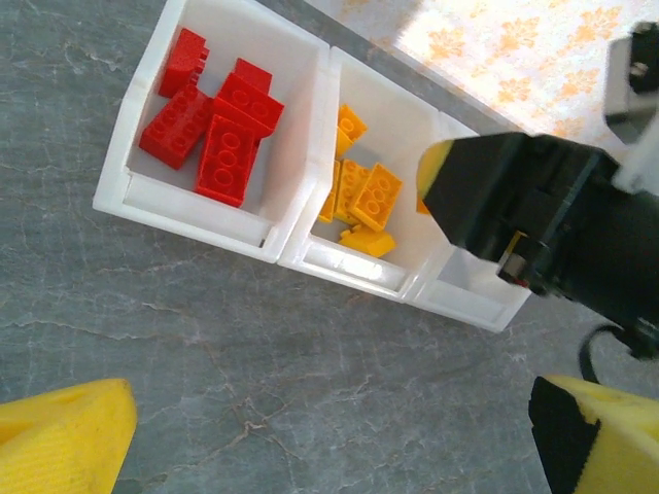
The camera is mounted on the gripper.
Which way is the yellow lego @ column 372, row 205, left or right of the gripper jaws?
To grasp the yellow lego @ column 372, row 205, the jaws have to slide right.

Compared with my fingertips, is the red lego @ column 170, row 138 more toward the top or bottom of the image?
The red lego @ column 170, row 138 is closer to the top edge than the fingertips.

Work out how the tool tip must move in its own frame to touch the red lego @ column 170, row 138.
Measured from the fingertips in the gripper frame, the red lego @ column 170, row 138 lies 11.4 centimetres to the left, 1.8 centimetres up and 22.0 centimetres forward.

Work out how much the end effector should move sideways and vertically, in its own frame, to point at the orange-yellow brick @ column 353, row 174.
Aligning the claw with the orange-yellow brick @ column 353, row 174 in the gripper's frame takes 2.2 centimetres to the right and 3.2 centimetres down.

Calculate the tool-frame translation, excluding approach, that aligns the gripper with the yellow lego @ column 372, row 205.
Aligning the claw with the yellow lego @ column 372, row 205 in the tool frame takes 3.6 centimetres to the right and 4.7 centimetres down.

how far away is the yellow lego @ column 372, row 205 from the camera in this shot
From the lens, the yellow lego @ column 372, row 205 is about 35.0 centimetres away.

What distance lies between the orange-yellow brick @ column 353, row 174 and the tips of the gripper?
The orange-yellow brick @ column 353, row 174 lies roughly 30.9 centimetres from the fingertips.

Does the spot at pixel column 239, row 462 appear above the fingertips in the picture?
No.

